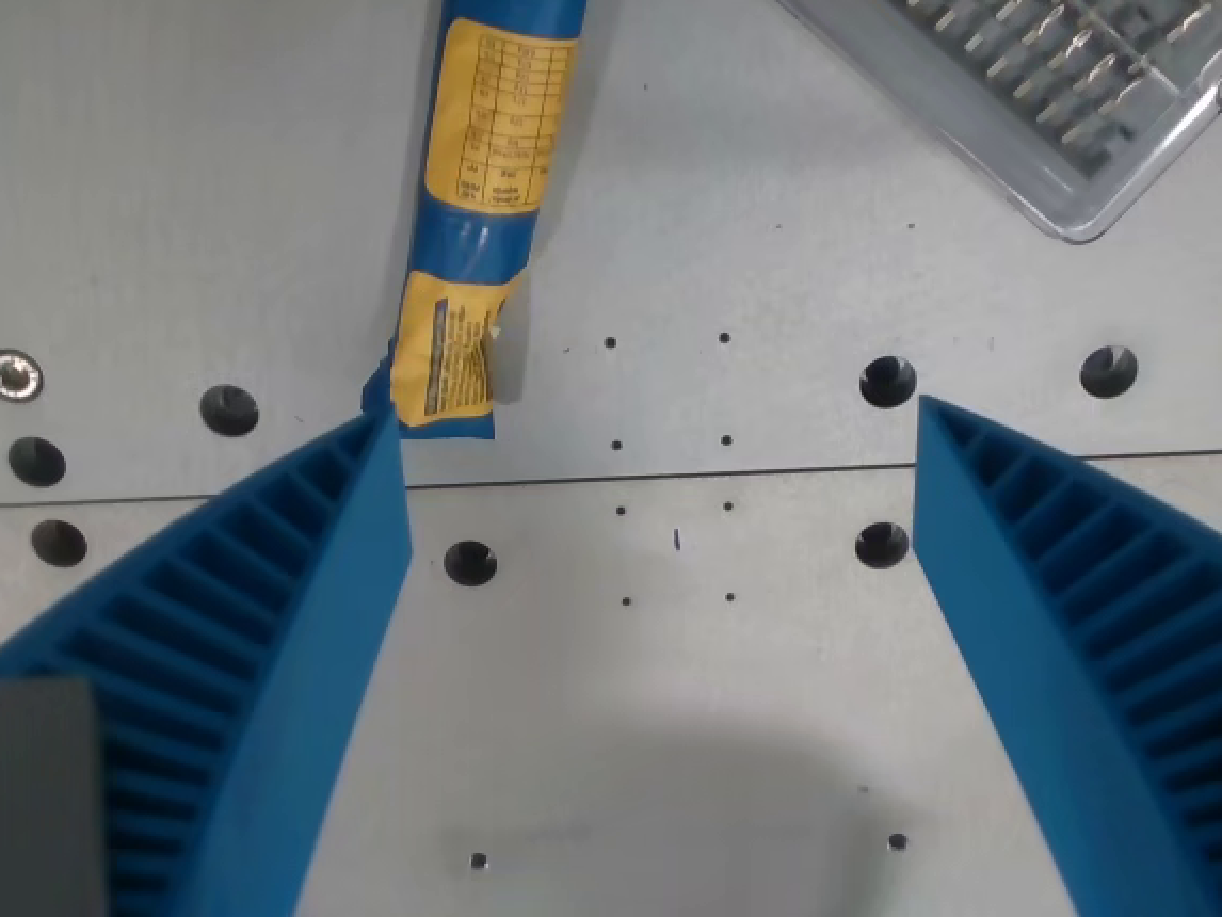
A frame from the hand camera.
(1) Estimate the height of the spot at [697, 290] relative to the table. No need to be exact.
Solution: Around 0 cm.
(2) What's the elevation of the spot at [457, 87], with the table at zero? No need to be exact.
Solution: Around 3 cm.
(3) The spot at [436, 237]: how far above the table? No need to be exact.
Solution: Around 3 cm.
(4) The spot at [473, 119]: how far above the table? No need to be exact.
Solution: Around 3 cm.
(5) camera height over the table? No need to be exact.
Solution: Around 38 cm.
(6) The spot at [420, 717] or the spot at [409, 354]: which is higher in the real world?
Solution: The spot at [409, 354].
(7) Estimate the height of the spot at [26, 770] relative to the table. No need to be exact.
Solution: Around 31 cm.
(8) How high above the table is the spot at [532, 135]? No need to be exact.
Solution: Around 3 cm.
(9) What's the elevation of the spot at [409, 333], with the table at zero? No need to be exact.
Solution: Around 3 cm.
